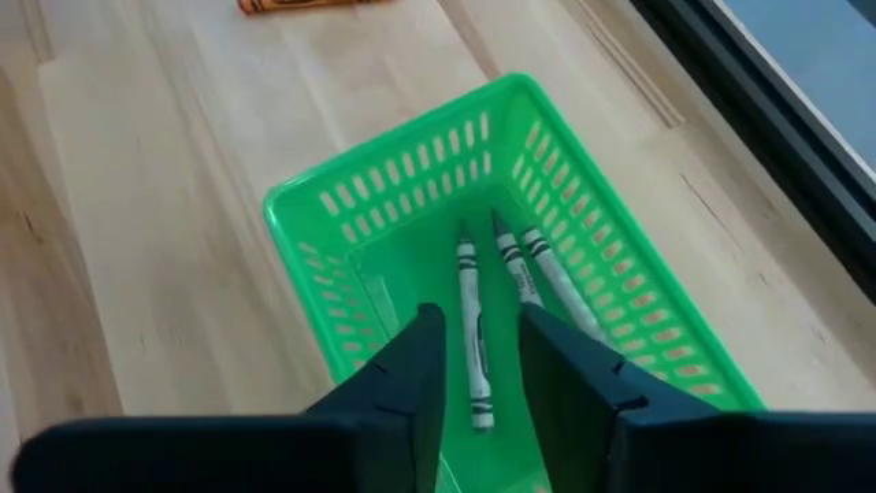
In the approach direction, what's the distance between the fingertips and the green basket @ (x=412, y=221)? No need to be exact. About 4 inches
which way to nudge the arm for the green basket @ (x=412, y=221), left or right Left
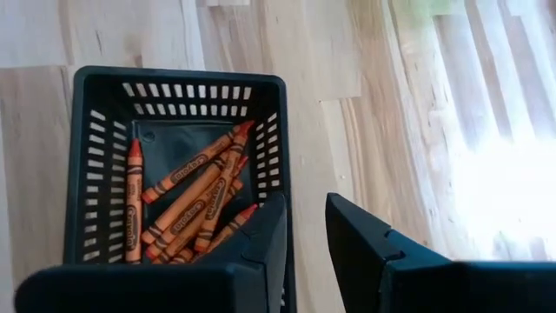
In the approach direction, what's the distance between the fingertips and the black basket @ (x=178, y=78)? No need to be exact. About 3 inches
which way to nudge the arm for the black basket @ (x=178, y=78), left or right Left
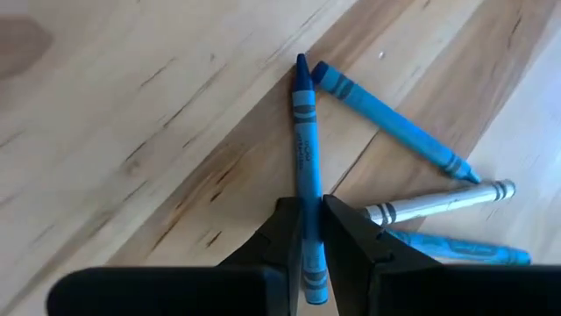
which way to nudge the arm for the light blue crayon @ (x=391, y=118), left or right Right
